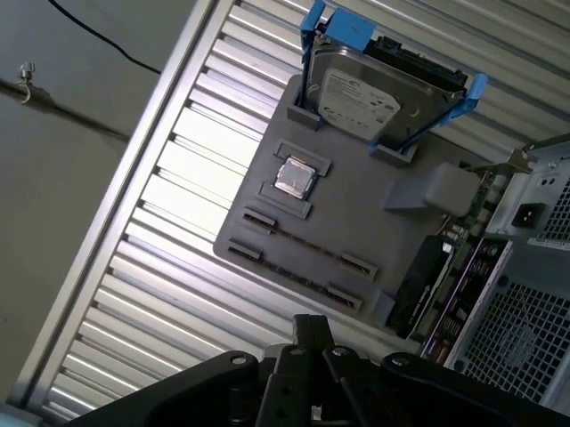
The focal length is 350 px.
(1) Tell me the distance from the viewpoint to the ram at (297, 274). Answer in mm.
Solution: Around 362mm.
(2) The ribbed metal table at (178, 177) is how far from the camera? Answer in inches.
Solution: Depth: 14.7in.
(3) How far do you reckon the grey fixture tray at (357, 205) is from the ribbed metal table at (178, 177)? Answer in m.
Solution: Approximately 0.190m.
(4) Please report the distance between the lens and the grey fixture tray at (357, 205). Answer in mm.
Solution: The depth is 362mm.
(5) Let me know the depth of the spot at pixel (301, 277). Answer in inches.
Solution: The camera is 14.3in from the spot at pixel (301, 277).
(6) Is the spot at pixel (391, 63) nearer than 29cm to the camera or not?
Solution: Yes.
